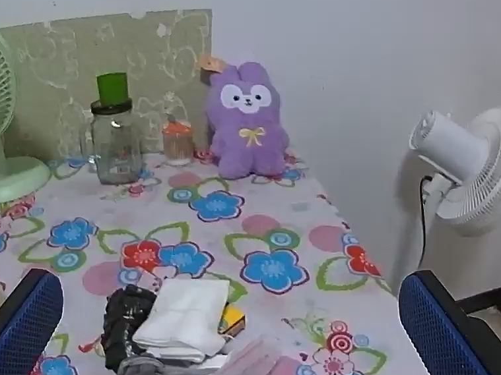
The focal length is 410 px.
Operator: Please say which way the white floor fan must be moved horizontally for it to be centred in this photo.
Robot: Left.
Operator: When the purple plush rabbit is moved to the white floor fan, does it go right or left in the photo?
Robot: Right.
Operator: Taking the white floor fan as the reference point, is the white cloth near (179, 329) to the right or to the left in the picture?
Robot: Left.
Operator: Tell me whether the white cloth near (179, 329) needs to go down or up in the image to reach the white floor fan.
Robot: Up.
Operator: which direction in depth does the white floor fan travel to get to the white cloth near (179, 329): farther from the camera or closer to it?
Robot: Closer.
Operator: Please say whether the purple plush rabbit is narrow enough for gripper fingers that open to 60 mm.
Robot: No.
